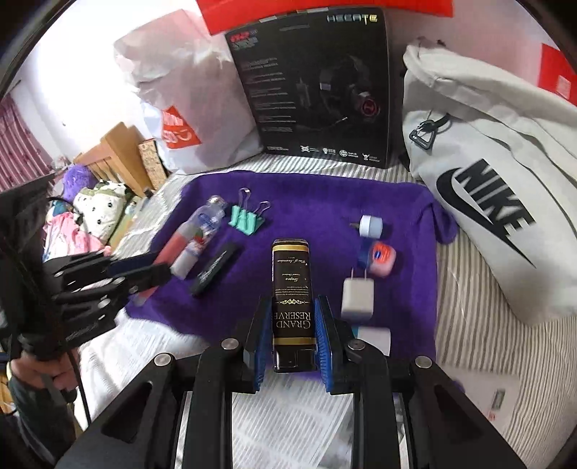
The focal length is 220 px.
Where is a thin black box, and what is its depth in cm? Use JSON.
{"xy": [214, 272], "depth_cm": 23.9}
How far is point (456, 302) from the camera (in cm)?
17.5
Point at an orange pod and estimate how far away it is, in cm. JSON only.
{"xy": [382, 258], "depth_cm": 19.5}
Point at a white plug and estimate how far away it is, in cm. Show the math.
Pixel: (356, 297)
Endpoints: (342, 294), (373, 296)
Span in pixels = sqrt((373 - 342)^2 + (296 - 294)^2) = 31 px
Physical span: about 2.6 cm
Depth = focal length * physical span / span in pixels = 220 * 2.6 / 31 = 18.5 cm
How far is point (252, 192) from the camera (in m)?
0.295
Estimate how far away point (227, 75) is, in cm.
25.5
